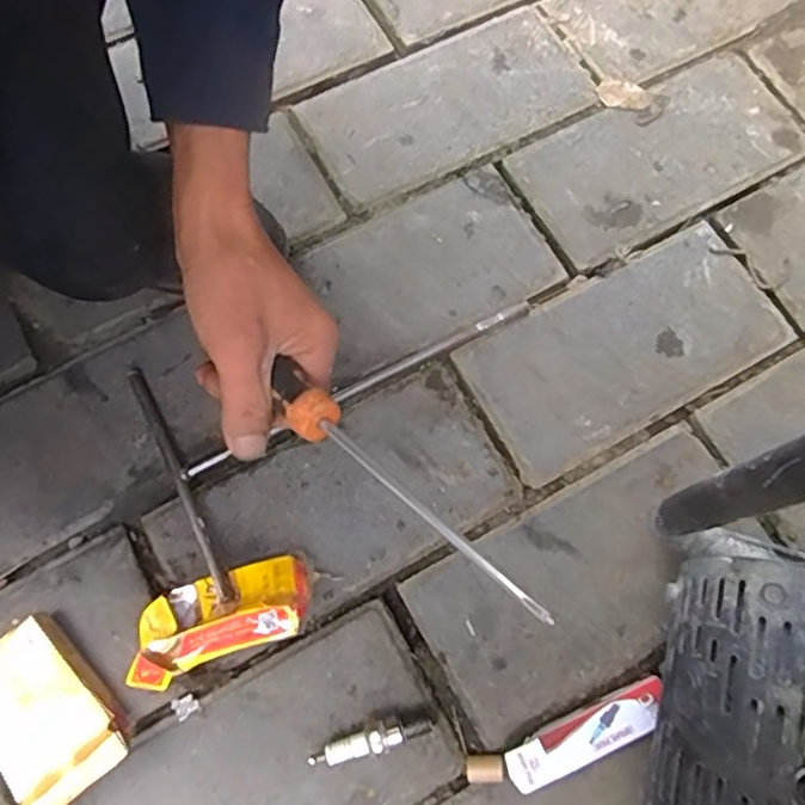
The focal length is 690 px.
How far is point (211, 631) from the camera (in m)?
0.40
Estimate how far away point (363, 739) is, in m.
0.41
